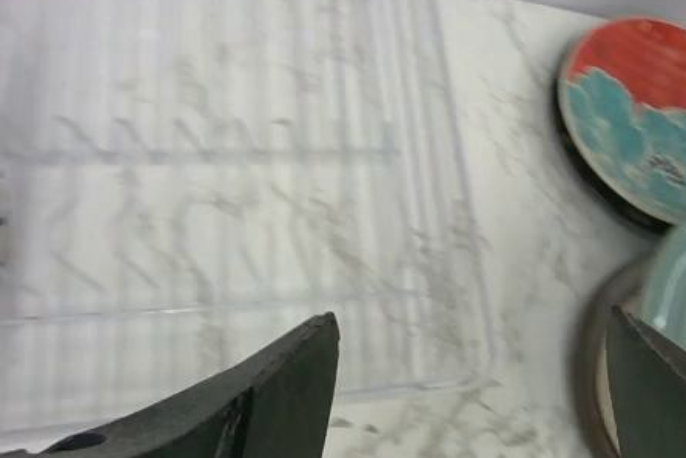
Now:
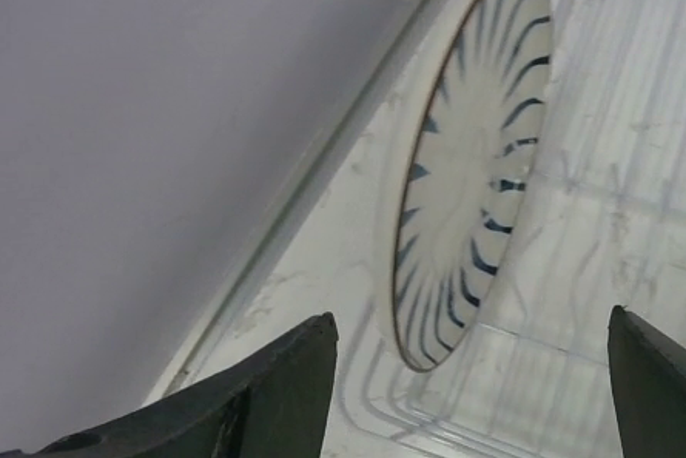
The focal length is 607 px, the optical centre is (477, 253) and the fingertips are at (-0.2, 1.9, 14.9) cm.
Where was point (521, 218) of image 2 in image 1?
[14, 205]
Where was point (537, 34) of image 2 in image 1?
out of view
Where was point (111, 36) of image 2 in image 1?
out of view
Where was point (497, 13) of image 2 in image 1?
out of view
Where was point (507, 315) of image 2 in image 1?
[24, 303]
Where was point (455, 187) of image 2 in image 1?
out of view
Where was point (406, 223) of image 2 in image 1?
out of view
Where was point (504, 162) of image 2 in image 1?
out of view
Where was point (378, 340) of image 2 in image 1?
out of view
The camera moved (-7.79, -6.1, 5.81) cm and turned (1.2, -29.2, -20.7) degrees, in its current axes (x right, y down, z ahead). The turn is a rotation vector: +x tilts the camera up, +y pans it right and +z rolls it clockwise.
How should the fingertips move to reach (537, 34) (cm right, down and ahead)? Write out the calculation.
Match in image 1: out of view, so can't triangulate
Estimated depth: about 32.8 cm
Right of the camera = (x - centre x) * depth / focal length = (537 - 477) * 32.8 / 607 = 3.2 cm
Down from the camera = (y - centre y) * depth / focal length = (34 - 253) * 32.8 / 607 = -11.8 cm
Offset = (right, down, depth) - fingertips = (3.2, -11.8, 32.8) - (-0.2, 1.9, 14.9) = (3.4, -13.7, 17.9) cm
Between the fingers? no
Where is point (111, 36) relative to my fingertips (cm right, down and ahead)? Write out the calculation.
Match in image 1: out of view, so can't triangulate
Estimated depth: about 28.7 cm
Right of the camera: about -17.6 cm
Down from the camera: about -10.4 cm
Offset = (right, down, depth) - fingertips = (-17.6, -10.4, 28.7) - (-0.2, 1.9, 14.9) = (-17.4, -12.3, 13.8) cm
Between the fingers? no
